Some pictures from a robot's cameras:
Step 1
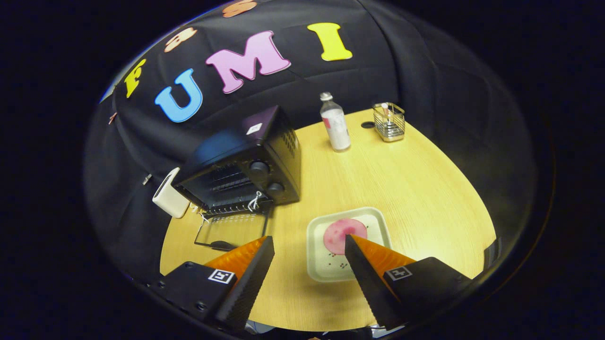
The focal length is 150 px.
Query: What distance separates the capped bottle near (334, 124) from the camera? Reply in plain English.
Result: Roughly 391 millimetres.
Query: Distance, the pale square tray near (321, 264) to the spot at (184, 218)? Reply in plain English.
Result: It's about 641 millimetres.
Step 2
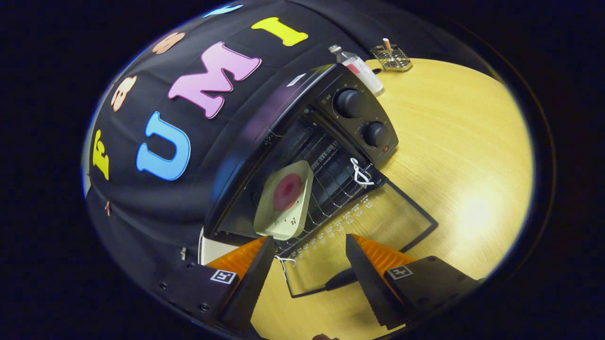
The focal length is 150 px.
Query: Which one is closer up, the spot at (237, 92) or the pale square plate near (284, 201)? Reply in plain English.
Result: I'd say the pale square plate near (284, 201).
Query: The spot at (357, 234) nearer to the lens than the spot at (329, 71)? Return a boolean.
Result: False
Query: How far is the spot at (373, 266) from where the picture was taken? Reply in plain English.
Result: Estimated at 79 millimetres.
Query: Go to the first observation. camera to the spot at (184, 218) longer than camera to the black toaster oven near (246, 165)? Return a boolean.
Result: True
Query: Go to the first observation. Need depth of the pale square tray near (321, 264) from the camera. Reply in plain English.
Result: Its depth is about 240 millimetres.
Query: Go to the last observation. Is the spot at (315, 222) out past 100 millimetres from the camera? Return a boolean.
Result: True
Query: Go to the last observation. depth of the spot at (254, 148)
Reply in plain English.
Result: Maybe 144 millimetres.
